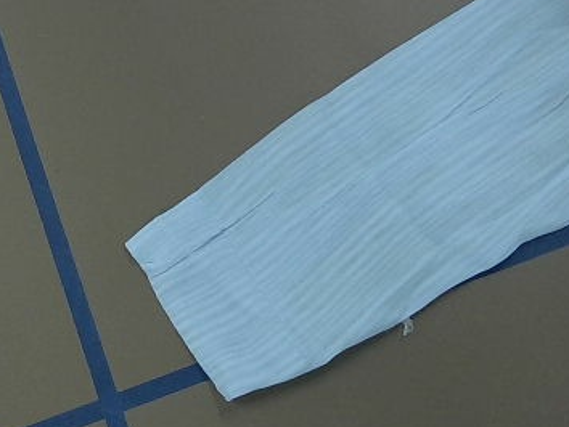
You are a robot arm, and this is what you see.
Input: How far away does the spot at pixel (468, 418) sit from the point where this was shot in centimeters? Reply in plain English.
Output: I'd say 38.5 cm.
Input: How far away does the spot at pixel (108, 15) sit from the point where this was shot in centimeters? Reply in plain English.
Output: I'd say 41.9 cm.
Input: How far away does the spot at pixel (280, 368) sit from the point where this was shot in centimeters? Reply in plain English.
Output: I'd say 37.8 cm.
Input: How far away does the spot at pixel (66, 212) sit from the point where this was shot in centimeters? Reply in plain English.
Output: I'd say 39.3 cm.
